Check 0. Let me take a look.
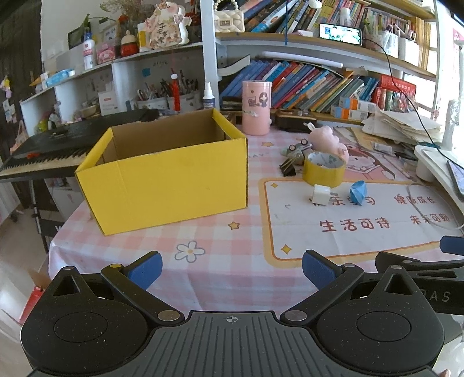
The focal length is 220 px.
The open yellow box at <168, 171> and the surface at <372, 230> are 0.313m apart.
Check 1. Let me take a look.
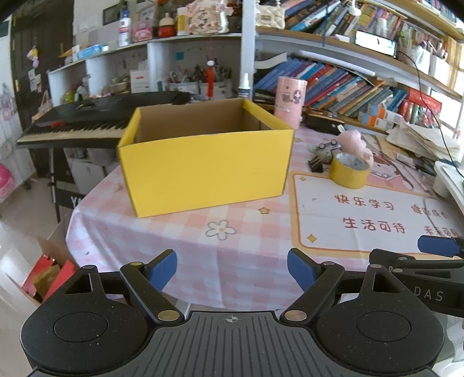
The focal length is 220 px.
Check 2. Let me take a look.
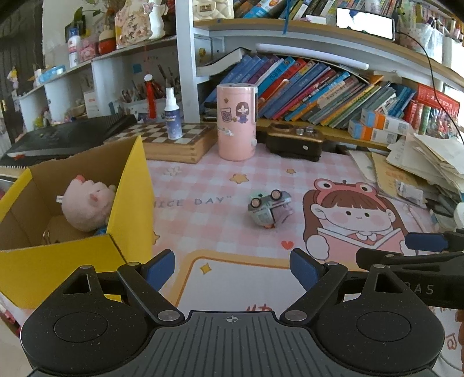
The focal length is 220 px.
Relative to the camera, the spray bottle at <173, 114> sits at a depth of 0.422m.
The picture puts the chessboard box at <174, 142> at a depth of 0.445m.
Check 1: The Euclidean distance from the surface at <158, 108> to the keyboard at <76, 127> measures 0.505m.
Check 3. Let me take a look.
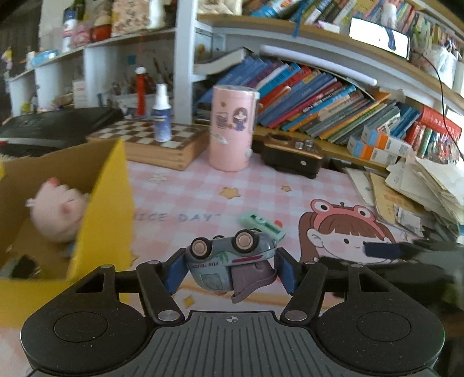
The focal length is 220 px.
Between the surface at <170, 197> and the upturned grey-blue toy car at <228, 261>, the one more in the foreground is the upturned grey-blue toy car at <228, 261>.
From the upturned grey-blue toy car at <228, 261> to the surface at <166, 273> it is 0.039m.
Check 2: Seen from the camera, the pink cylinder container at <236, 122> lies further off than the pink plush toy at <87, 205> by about 0.169m.
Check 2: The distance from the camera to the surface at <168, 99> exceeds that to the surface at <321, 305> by 0.344m.
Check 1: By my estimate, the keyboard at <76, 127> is 0.628m from the camera.
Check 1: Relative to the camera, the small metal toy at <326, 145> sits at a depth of 0.439m.
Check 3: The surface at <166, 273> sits 0.099m from the camera.
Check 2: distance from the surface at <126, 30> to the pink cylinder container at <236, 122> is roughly 0.441m
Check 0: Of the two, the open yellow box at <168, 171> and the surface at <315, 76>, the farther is the surface at <315, 76>.
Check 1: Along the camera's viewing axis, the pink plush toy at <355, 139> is 0.427m out.
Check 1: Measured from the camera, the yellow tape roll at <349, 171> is 0.368m away.
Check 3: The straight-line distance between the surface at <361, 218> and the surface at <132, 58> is 0.954m.
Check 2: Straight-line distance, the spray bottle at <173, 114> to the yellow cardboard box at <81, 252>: 0.362m.
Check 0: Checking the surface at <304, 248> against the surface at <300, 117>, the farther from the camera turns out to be the surface at <300, 117>.
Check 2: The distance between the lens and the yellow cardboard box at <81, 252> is 0.136m.
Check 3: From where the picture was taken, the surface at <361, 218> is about 0.349m away.
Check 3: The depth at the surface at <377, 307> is 0.054m.
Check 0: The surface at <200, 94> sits 0.870m from the camera.
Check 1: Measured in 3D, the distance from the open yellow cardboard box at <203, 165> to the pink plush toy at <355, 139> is 0.364m.
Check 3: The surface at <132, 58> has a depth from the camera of 0.680m.
